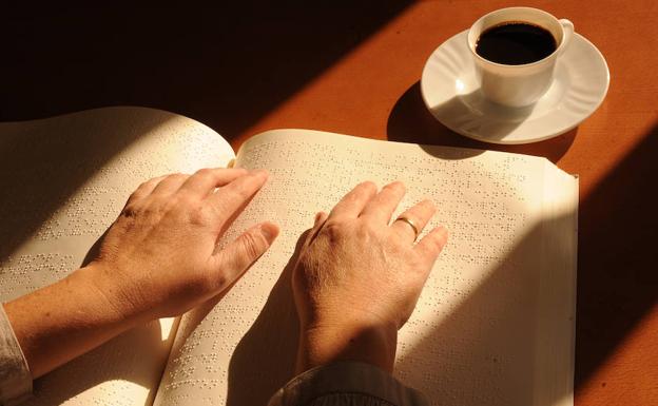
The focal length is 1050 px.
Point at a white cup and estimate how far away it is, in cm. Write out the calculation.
Pixel: (518, 75)
Endpoints: (496, 101), (543, 12)
Size in the image = √((543 − 496)² + (101 − 12)²) = 101 px
Actual size ≈ 6.4 cm
Distance from the camera = focal length × actual size ÷ size in the image = 1050 × 6.4 ÷ 101 = 66.5 cm
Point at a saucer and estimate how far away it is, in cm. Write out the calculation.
Pixel: (514, 121)
Endpoints: (423, 96), (606, 92)
Size in the image = √((606 − 423)² + (96 − 92)²) = 183 px
Actual size ≈ 12.0 cm
Distance from the camera = focal length × actual size ÷ size in the image = 1050 × 12.0 ÷ 183 = 68.9 cm
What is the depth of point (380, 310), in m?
0.578
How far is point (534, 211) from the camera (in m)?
0.629
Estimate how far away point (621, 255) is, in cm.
62.0
